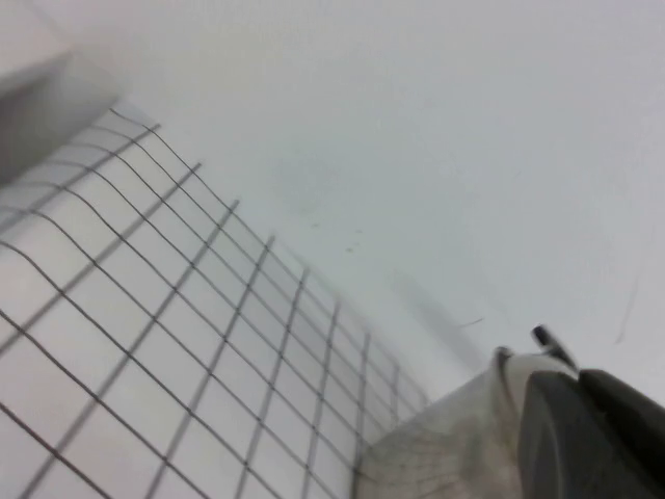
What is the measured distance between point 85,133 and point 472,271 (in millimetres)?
377

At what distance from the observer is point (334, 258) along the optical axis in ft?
2.060

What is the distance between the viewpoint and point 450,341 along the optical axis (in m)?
0.670

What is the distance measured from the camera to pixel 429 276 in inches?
24.93

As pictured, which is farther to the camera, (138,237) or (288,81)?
(288,81)

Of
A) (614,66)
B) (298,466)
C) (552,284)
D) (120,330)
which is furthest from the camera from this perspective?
(552,284)

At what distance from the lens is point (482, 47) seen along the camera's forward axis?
1.740 ft

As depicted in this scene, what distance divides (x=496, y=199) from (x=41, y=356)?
0.427 metres

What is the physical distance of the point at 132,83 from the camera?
0.556 m

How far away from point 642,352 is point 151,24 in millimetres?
577

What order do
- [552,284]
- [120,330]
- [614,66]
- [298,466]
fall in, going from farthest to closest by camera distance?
[552,284], [614,66], [298,466], [120,330]

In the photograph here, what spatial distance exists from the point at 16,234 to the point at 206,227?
192 mm

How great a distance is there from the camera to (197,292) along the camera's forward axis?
1.475 ft

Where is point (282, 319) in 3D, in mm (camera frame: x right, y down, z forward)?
(-39, 52, 531)

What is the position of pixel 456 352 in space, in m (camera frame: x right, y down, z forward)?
(0.138, 0.102, 0.676)

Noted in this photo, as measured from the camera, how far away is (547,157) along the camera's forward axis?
573 millimetres

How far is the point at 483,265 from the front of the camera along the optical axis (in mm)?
626

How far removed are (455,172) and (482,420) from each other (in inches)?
10.06

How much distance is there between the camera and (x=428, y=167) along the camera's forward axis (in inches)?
22.87

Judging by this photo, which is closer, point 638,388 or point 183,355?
point 183,355

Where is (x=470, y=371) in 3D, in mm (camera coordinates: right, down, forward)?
(155, 124, 686)

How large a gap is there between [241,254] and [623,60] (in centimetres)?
36.3

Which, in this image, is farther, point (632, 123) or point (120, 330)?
point (632, 123)
